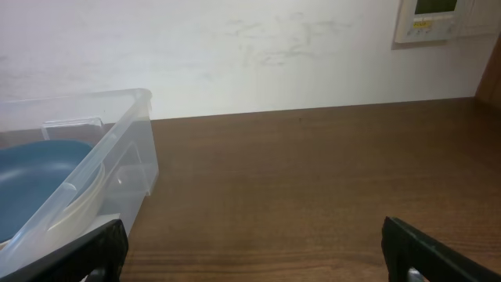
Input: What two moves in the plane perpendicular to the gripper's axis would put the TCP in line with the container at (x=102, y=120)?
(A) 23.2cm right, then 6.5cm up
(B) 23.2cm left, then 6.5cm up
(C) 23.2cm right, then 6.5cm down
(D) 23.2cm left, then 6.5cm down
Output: (D) 23.2cm left, then 6.5cm down
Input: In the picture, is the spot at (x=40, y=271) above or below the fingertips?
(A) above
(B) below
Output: (B) below
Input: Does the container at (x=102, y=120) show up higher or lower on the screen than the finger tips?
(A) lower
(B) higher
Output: (B) higher
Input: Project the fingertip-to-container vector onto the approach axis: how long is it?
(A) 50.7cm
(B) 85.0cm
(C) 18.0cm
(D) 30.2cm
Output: (D) 30.2cm
